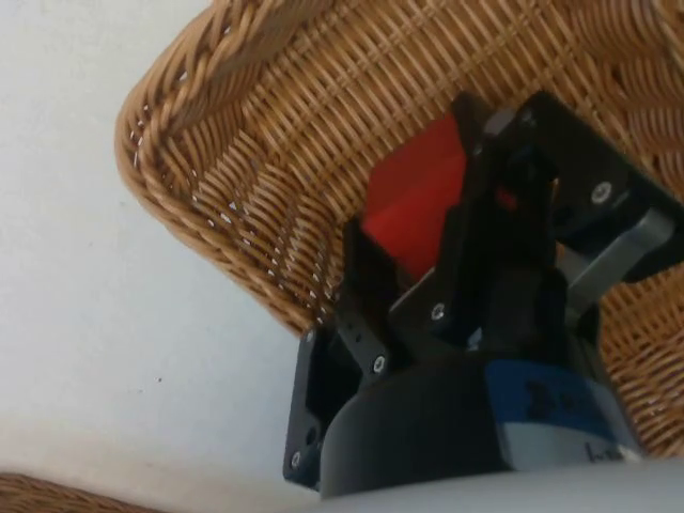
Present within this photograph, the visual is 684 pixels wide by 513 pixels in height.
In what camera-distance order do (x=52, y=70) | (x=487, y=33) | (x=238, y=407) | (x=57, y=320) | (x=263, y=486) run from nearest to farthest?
(x=487, y=33), (x=52, y=70), (x=57, y=320), (x=238, y=407), (x=263, y=486)

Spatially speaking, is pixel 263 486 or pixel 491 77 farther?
pixel 263 486

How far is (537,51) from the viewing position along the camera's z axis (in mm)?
260

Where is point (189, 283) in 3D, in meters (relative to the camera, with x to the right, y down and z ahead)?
(-0.084, 0.009, 0.352)

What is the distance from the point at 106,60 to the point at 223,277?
12.2cm

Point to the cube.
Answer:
(417, 191)

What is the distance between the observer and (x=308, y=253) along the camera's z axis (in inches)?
11.32

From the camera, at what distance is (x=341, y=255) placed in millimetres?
301

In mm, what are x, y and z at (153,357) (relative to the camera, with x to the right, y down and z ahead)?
(-113, 53, 387)

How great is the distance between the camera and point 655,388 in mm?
334

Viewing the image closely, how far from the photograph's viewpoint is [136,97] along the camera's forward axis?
22.0 cm

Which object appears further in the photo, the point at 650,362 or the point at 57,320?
the point at 57,320

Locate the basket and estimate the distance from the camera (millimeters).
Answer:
(214, 191), 260 millimeters

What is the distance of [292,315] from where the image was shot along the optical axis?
0.273 m

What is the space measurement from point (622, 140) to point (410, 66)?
97 mm

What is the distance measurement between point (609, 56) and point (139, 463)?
37.9 cm

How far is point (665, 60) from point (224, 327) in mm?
254

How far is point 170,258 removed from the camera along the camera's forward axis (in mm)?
343

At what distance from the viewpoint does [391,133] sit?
0.279 metres
